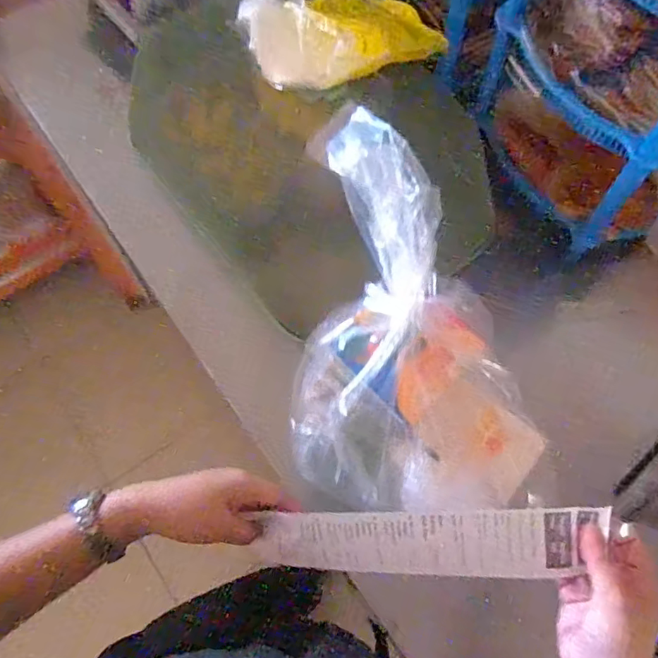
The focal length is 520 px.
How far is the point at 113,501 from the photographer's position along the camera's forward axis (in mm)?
388

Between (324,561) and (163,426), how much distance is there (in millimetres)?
330

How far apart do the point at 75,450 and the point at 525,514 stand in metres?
0.501

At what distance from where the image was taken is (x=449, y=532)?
14.66 inches

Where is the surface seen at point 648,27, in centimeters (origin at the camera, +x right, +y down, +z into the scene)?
(32.5, -30.5, 54.5)

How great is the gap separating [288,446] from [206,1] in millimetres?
584

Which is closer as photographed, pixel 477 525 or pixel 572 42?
pixel 477 525

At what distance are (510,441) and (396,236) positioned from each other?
0.704 ft

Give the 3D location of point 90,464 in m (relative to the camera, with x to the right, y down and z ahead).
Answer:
(-0.286, 0.164, 0.632)

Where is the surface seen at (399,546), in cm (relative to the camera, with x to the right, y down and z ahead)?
(5.4, 16.5, 38.6)

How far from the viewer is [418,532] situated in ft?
1.242

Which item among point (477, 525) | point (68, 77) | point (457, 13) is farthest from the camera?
point (68, 77)

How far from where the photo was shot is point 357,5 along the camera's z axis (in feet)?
2.138

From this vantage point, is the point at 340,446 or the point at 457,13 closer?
the point at 340,446

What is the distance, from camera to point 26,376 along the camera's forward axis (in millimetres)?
526

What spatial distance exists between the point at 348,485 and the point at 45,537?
0.234 meters

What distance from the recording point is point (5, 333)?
0.490m

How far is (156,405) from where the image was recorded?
0.645m

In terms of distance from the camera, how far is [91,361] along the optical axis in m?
0.576

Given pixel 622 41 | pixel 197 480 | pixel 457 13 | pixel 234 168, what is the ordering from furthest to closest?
1. pixel 234 168
2. pixel 457 13
3. pixel 622 41
4. pixel 197 480

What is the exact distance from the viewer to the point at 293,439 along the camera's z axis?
47.7cm

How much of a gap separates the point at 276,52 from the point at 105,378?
393 millimetres
